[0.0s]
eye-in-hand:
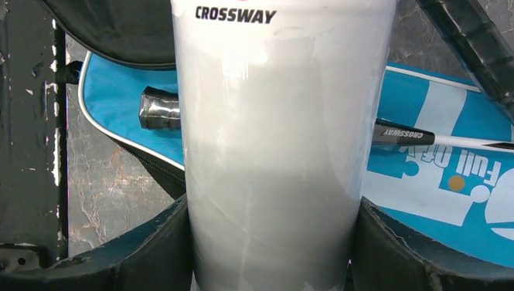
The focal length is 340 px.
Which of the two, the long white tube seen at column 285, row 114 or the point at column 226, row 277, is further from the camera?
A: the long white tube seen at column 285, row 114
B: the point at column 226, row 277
B

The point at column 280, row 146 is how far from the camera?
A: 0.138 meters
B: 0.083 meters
B

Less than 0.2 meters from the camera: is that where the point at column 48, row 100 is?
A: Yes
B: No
B

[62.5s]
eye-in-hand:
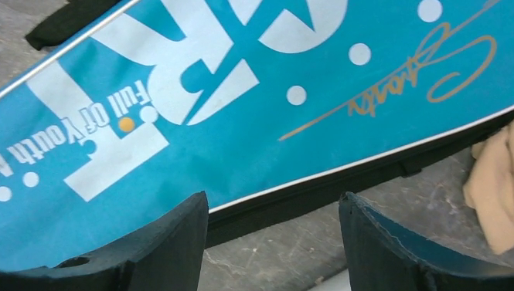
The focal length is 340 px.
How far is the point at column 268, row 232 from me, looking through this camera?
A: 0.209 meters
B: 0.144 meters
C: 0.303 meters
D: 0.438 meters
C

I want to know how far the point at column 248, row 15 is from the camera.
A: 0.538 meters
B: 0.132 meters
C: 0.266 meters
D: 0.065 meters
C

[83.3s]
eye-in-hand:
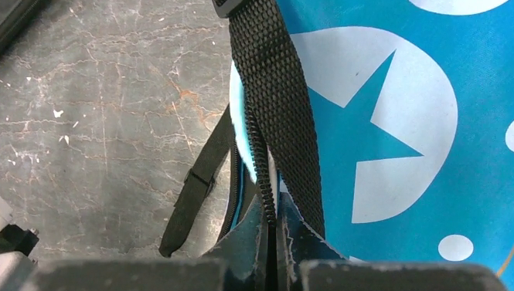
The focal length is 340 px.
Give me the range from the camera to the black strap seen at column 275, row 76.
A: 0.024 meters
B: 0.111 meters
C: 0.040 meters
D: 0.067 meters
B

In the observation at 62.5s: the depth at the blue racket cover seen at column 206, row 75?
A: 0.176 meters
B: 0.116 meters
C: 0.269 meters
C

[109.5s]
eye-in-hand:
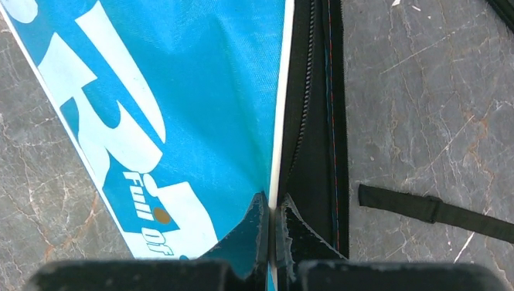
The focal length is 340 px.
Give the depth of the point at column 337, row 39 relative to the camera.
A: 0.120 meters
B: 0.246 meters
B

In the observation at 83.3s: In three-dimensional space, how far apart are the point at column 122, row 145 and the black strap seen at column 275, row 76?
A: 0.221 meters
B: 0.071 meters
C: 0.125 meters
A

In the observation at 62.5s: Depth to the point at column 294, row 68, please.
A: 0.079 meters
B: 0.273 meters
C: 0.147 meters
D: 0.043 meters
B

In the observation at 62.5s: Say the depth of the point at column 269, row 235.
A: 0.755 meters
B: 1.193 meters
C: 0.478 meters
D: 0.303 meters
D

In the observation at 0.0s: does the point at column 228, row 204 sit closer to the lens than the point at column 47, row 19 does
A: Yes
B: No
A

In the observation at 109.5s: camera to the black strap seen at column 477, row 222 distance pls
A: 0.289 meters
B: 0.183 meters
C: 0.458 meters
A

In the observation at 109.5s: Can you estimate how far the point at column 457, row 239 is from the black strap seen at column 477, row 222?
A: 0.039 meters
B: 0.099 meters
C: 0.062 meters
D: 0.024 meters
D

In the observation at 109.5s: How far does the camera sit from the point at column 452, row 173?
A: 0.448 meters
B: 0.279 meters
B

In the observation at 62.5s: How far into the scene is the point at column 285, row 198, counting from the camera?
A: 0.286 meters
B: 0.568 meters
A

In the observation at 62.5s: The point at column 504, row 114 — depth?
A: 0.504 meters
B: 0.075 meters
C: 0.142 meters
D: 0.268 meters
D

